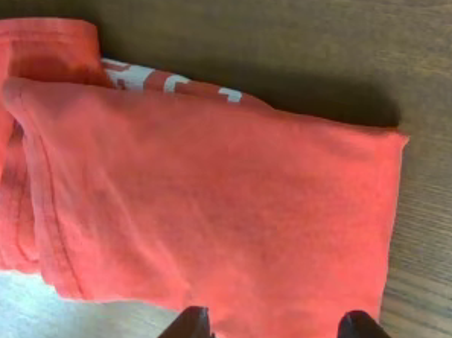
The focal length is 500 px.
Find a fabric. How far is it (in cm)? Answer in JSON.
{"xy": [187, 198], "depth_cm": 27.0}
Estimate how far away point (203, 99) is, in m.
0.268
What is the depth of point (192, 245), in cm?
27.5
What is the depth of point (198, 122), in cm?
26.1
